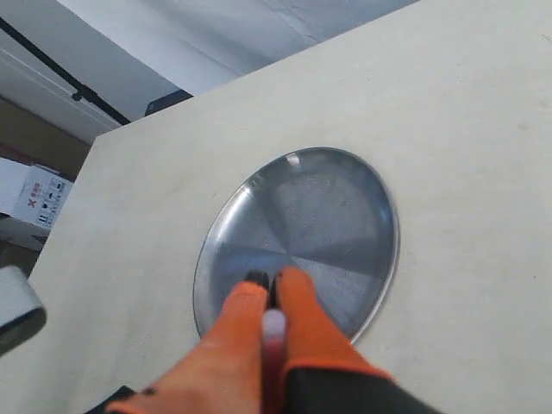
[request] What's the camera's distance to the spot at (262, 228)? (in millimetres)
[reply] I'd say 522 millimetres.
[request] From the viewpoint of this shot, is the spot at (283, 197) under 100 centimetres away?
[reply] yes
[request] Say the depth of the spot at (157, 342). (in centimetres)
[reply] The spot at (157, 342) sits about 54.4 centimetres away.
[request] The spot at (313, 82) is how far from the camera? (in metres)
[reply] 0.613 metres from the camera.
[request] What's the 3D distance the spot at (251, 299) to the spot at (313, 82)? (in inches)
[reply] approx 21.7 inches
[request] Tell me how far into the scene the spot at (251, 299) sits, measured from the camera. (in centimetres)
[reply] About 9.6 centimetres.
